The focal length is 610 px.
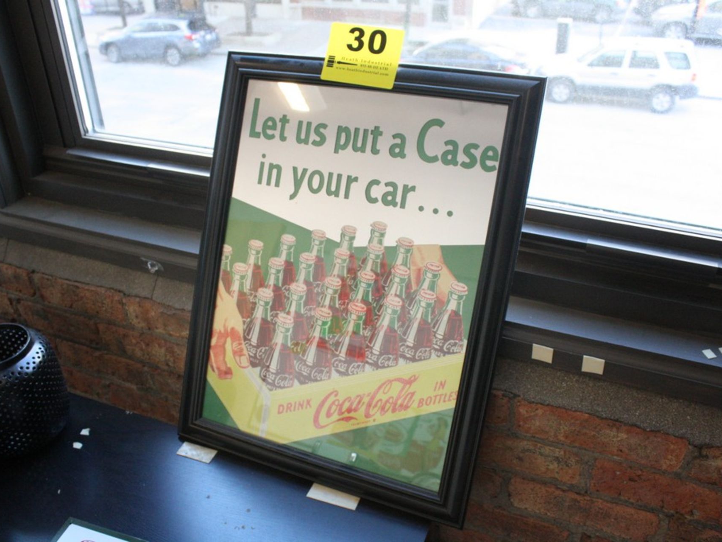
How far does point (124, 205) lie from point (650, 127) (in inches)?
38.9

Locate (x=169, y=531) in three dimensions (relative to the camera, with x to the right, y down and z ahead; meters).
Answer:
(-0.29, 0.39, 0.91)

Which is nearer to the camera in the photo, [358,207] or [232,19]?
[358,207]

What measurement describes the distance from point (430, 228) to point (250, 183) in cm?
30

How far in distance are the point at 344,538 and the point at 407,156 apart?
563 millimetres

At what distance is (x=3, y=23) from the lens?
118 centimetres

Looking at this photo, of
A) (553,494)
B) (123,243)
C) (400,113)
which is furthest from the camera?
(123,243)

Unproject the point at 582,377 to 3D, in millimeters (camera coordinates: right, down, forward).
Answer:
(341, 164, 942)

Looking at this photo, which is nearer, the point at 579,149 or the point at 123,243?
the point at 579,149

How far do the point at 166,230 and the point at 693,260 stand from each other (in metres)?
0.94

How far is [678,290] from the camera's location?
946 mm

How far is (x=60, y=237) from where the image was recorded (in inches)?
48.6

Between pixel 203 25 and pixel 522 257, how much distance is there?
0.70 meters

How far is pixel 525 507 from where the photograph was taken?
1043 millimetres

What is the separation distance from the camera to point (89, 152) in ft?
4.21

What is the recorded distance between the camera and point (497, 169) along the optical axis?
807mm

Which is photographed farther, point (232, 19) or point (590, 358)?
point (232, 19)

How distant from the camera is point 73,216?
127 centimetres

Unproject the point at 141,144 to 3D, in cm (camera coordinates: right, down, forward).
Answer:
(-45, -26, 125)

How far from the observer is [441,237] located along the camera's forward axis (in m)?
0.86

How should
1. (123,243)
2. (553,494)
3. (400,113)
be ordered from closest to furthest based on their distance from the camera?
1. (400,113)
2. (553,494)
3. (123,243)

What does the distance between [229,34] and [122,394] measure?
802mm

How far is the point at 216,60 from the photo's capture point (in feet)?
3.66
